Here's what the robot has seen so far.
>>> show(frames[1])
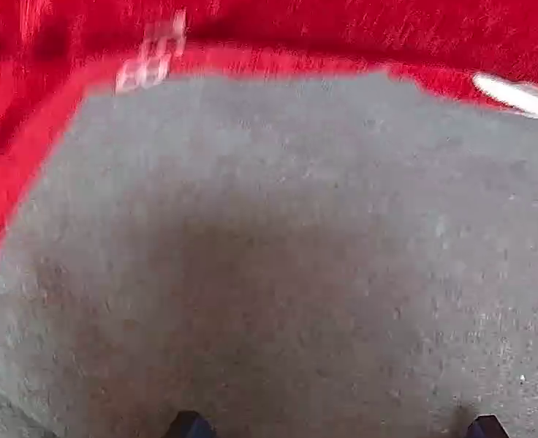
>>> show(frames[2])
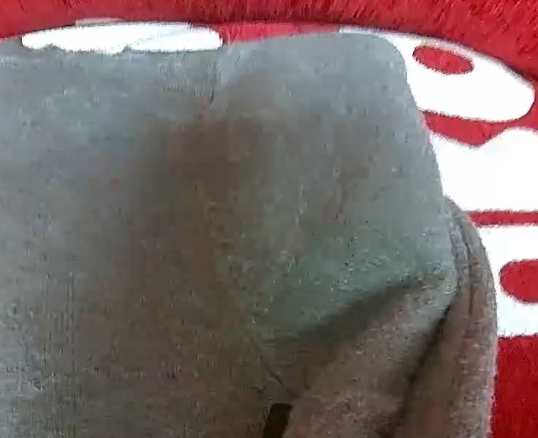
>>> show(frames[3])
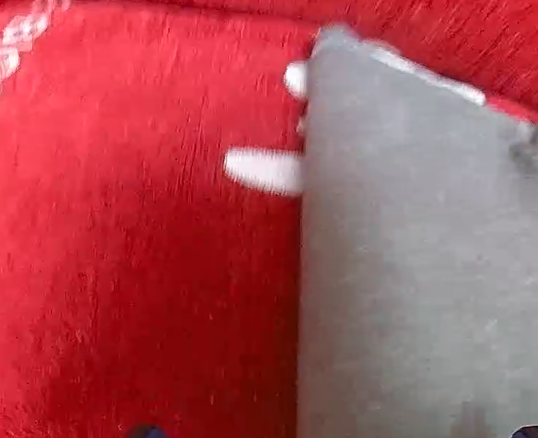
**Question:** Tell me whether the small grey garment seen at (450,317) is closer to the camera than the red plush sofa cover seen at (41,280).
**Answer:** Yes

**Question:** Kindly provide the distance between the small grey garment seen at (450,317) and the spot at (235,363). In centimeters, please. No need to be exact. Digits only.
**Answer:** 8

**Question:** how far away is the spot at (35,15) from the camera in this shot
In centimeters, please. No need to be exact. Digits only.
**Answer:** 29

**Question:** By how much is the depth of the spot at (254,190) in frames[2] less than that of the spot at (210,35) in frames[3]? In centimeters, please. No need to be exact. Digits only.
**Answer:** 15

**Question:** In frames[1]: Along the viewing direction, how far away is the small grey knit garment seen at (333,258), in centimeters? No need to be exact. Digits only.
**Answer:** 15

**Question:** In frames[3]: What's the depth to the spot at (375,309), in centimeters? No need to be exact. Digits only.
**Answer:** 14

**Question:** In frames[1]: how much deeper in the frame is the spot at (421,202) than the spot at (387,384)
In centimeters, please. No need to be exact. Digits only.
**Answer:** 6

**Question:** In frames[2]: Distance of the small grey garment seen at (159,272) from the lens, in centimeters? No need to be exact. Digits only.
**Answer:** 13

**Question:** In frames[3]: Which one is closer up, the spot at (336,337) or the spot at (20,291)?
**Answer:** spot at (336,337)

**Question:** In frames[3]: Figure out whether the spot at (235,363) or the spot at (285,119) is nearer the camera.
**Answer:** spot at (235,363)

